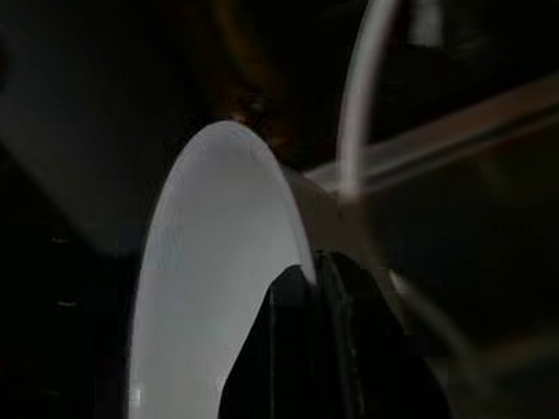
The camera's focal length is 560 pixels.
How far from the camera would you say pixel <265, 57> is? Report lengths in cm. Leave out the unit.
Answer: 36.7
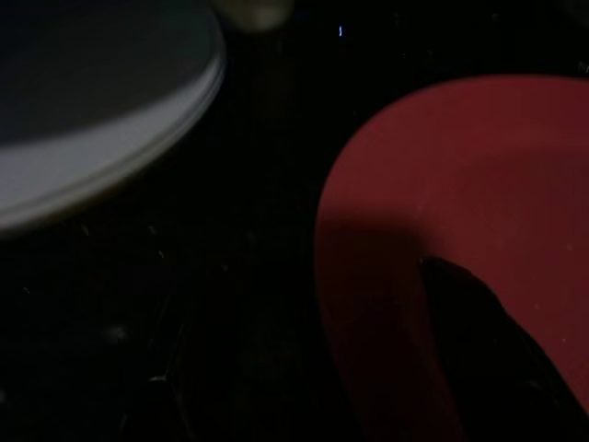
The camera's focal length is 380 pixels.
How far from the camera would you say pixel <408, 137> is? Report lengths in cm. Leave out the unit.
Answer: 16.8
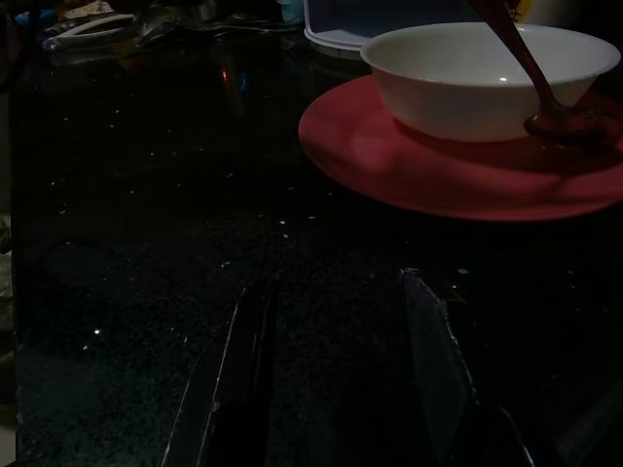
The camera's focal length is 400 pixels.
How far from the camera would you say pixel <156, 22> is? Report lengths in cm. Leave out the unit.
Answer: 54.2
